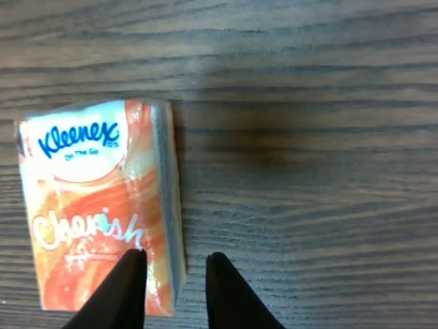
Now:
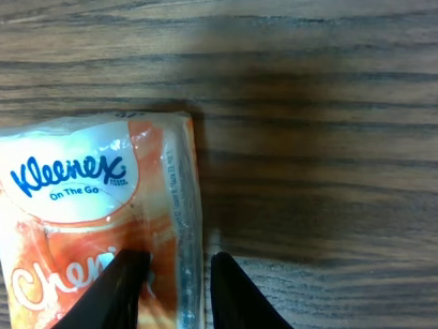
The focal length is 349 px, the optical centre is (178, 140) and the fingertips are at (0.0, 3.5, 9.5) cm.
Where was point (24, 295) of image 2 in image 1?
[42, 237]
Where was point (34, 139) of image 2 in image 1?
[57, 114]
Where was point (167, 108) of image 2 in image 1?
[153, 96]
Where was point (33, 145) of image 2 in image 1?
[56, 118]
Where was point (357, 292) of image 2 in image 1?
[299, 231]
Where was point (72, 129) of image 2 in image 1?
[84, 106]
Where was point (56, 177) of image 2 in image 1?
[70, 140]
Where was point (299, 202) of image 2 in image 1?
[252, 163]
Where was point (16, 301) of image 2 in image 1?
[36, 243]
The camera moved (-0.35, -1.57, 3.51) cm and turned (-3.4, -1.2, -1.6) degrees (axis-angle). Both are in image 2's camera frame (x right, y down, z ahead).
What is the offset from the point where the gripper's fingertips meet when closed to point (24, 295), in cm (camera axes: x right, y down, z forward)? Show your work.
Match in image 1: (42, 237)
Lens distortion: small
Corrected for the turn = (42, 237) rotated by (3.4, 1.2, 1.6) degrees = (50, 211)
Disparity in y = 211 - 295 = -84 px
Pixels from centre = 211 - 140 = 71 px
Depth = (focal length * move down - pixels from centre * move ahead) / disparity = (349 * (-1.57) - 71 * 3.51) / (-84) = (-547.93 - 249.21) / (-84) = -797.14 / (-84) = 9.5 cm
Right of the camera = (x - centre x) * depth / focal length = (24 - 178) * 9.5 / 349 = -4.2 cm
Down from the camera = (y - centre y) * depth / focal length = (295 - 140) * 9.5 / 349 = 4.2 cm
From the fingertips = (right, down, depth) - fingertips = (-4.2, 4.2, 9.5) - (0.0, 3.5, 9.5) = (-4.2, 0.7, 0.0) cm
Between the fingers? maybe
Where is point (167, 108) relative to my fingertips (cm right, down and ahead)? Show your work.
Match in image 1: (153, 96)
Lens distortion: small
Corrected for the turn = (153, 96) rotated by (3.4, 1.2, 1.6) degrees = (162, 74)
Disparity in y = 74 - 108 = -34 px
Pixels from centre = 74 - 140 = -66 px
Depth = (focal length * move down - pixels from centre * move ahead) / disparity = (349 * (-1.57) - (-66) * 3.51) / (-34) = (-547.93 - (-231.66)) / (-34) = -316.27 / (-34) = 9.3 cm
Right of the camera = (x - centre x) * depth / focal length = (167 - 178) * 9.3 / 349 = -0.3 cm
Down from the camera = (y - centre y) * depth / focal length = (108 - 140) * 9.3 / 349 = -0.9 cm
From the fingertips = (right, down, depth) - fingertips = (-0.3, -0.9, 9.3) - (0.0, 3.5, 9.5) = (-0.3, -4.4, -0.2) cm
Between the fingers? no
